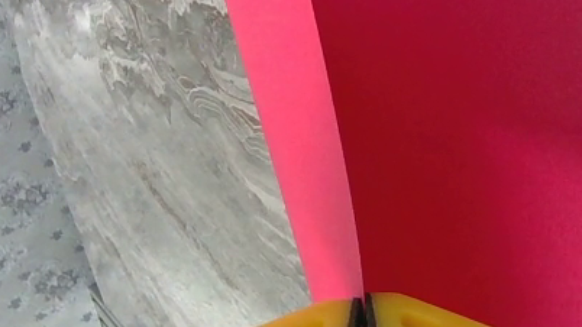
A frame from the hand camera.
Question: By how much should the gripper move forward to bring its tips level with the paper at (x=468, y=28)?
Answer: Close to 37 mm.

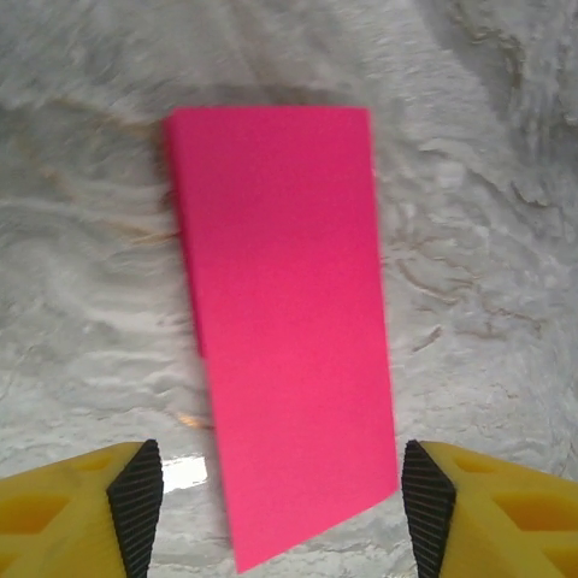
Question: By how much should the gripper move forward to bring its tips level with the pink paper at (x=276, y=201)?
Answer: Close to 119 mm.

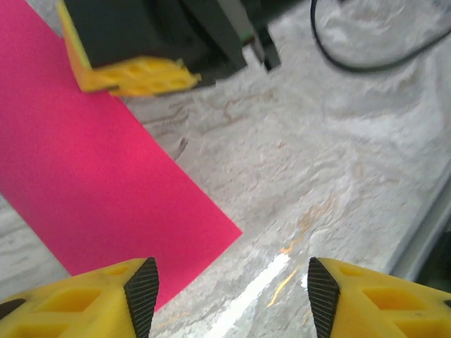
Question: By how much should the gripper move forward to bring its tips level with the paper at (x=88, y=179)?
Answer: Close to 91 mm.

